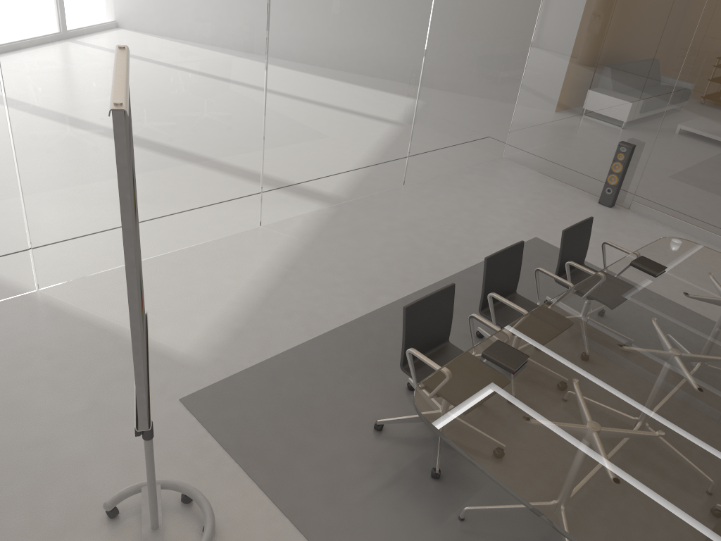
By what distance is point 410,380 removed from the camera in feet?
12.7

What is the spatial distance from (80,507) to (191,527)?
535 mm

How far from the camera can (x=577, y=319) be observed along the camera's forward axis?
11.4ft

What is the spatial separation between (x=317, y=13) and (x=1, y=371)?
11.2 ft

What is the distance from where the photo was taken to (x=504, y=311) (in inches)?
158

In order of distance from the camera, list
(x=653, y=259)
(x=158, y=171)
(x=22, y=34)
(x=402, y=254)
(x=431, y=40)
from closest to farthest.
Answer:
(x=22, y=34), (x=653, y=259), (x=158, y=171), (x=402, y=254), (x=431, y=40)

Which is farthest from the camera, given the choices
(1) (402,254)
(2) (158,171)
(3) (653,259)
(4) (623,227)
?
(4) (623,227)

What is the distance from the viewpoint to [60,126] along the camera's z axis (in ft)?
12.9

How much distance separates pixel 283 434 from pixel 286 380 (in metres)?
0.46

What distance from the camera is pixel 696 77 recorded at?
6.04 meters

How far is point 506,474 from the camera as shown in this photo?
8.06 feet

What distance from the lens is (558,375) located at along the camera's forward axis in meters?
3.03

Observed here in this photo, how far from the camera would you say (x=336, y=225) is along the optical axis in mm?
5735

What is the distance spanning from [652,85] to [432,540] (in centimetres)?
532

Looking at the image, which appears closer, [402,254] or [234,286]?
[234,286]

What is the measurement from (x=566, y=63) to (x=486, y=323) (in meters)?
4.61

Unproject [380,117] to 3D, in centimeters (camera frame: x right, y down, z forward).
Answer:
(19, -146, 599)

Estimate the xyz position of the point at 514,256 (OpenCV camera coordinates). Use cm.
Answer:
(100, -9, 405)

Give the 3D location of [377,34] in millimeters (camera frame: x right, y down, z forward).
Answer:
(145, -2063, 5470)

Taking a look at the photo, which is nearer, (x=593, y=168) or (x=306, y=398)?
(x=306, y=398)

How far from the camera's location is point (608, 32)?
6.53m

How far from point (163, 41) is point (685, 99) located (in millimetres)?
4947

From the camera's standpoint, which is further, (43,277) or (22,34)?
(43,277)
